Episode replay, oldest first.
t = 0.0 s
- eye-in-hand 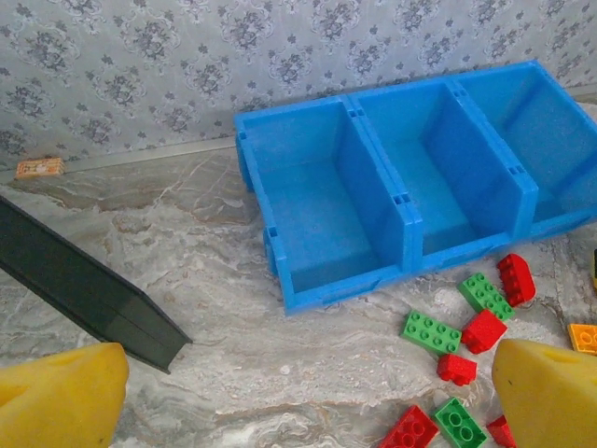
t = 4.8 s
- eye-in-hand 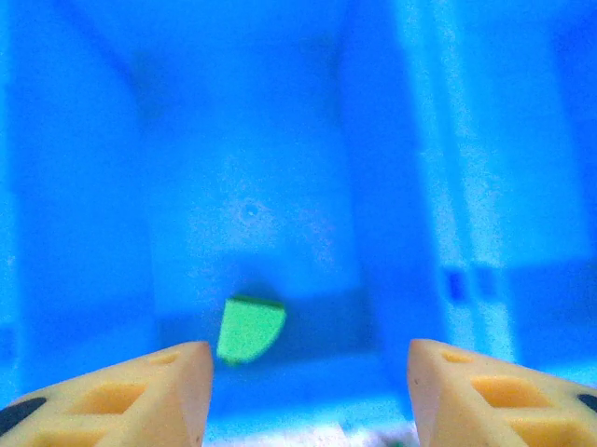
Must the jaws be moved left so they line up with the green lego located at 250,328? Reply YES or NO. YES.
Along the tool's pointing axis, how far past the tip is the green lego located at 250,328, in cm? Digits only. 7.8
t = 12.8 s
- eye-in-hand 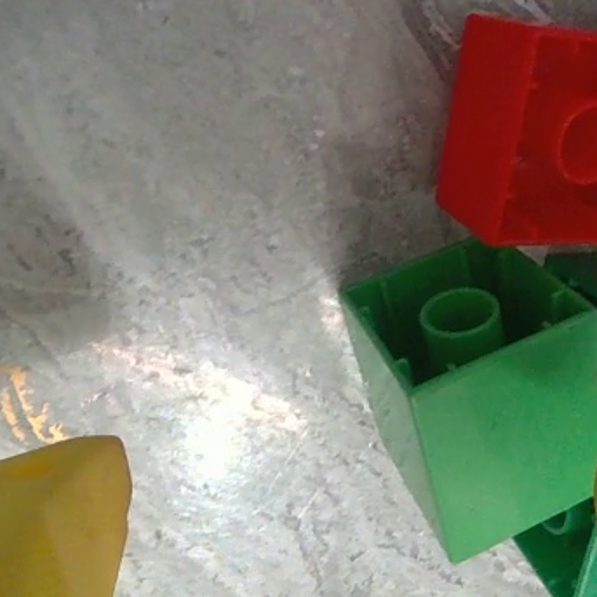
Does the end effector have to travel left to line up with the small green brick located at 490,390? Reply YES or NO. NO.
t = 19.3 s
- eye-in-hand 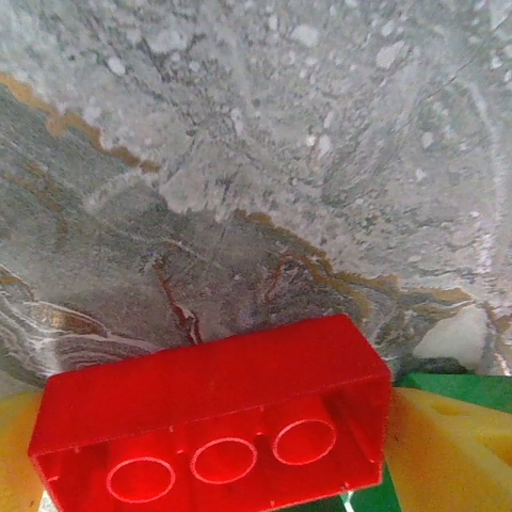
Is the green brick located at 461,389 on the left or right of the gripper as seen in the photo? right
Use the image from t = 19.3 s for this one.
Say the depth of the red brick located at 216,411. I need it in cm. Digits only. 7.3
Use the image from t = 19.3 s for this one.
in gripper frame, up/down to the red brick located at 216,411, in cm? 1.6 up
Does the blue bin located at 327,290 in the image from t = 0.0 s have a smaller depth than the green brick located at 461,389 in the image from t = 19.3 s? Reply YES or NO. NO.
